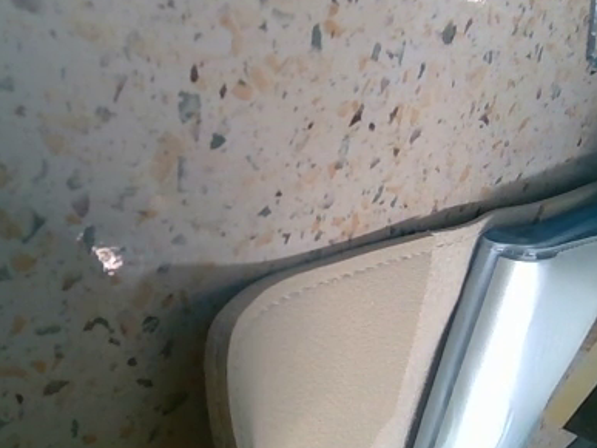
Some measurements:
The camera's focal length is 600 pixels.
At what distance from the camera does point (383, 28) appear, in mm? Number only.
87
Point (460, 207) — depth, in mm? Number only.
126
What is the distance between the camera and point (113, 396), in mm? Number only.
74
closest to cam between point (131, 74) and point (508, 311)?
point (131, 74)
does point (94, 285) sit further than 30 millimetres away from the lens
Yes
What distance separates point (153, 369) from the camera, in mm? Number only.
78
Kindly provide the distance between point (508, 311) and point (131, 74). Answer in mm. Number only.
101
